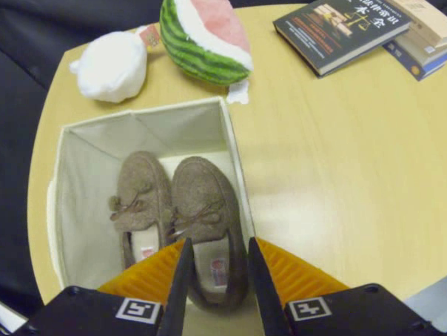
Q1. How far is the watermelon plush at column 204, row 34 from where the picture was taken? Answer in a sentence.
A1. The camera depth at the watermelon plush at column 204, row 34 is 303 millimeters.

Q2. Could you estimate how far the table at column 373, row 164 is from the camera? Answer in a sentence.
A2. From where the picture was taken, the table at column 373, row 164 is about 335 millimeters away.

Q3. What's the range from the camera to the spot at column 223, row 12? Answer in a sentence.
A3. The image puts the spot at column 223, row 12 at a depth of 326 millimeters.

